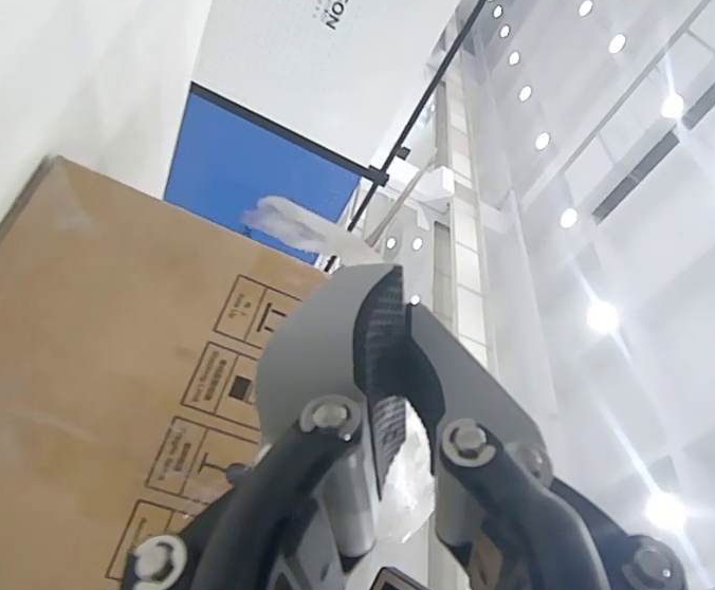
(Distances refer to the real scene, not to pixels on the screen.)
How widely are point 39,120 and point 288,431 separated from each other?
0.722 ft

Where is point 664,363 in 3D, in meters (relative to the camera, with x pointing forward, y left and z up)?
(5.356, -3.441, -0.765)

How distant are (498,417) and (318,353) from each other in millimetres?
39

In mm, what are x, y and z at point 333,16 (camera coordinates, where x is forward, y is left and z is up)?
(2155, 101, 1181)

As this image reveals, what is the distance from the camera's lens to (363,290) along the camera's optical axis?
4.55 inches

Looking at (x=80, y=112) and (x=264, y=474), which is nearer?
(x=264, y=474)

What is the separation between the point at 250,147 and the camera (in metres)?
2.60

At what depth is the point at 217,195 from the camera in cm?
280.8

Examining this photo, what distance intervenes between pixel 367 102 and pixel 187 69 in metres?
2.09

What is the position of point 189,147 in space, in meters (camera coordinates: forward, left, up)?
(2.642, 0.850, 0.753)

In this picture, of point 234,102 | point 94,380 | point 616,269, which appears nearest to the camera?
point 94,380

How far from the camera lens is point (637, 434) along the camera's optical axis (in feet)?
17.89

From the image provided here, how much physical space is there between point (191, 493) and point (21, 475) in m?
0.07

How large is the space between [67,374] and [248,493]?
204 mm

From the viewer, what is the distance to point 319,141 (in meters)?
2.54

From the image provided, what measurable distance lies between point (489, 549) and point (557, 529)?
14mm

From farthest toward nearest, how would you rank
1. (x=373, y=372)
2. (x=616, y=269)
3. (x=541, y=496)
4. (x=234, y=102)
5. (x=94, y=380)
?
(x=616, y=269) → (x=234, y=102) → (x=94, y=380) → (x=373, y=372) → (x=541, y=496)

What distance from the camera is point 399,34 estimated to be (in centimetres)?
216.6

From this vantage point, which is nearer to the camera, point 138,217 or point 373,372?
point 373,372

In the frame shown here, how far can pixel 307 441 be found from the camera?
89 millimetres

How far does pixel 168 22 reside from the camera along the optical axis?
0.34m

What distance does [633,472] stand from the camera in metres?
5.33
